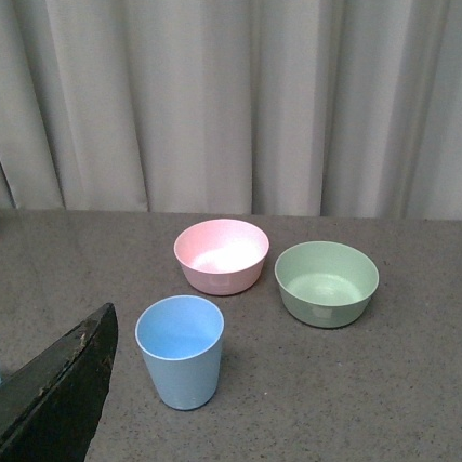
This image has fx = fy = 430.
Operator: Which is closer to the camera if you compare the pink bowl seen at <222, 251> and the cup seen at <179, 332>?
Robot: The cup.
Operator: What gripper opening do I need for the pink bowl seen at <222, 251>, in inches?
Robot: Roughly 4.5 inches.
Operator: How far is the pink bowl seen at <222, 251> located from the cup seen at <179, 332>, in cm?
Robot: Roughly 19.9 centimetres.
